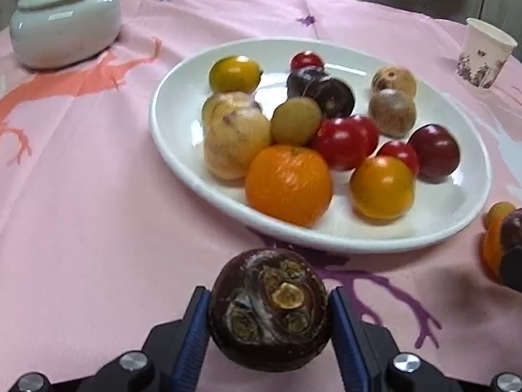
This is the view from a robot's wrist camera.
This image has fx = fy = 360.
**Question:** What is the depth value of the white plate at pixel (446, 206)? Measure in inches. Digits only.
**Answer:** 8.7

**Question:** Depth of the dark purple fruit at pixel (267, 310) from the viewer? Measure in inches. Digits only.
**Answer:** 4.1

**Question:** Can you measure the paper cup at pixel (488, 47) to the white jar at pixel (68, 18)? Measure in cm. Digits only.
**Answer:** 47.3

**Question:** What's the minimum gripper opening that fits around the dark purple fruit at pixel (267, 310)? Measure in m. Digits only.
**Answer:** 0.038

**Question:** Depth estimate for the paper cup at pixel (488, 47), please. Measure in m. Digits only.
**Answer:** 0.337

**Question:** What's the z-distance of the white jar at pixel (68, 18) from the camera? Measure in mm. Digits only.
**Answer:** 287

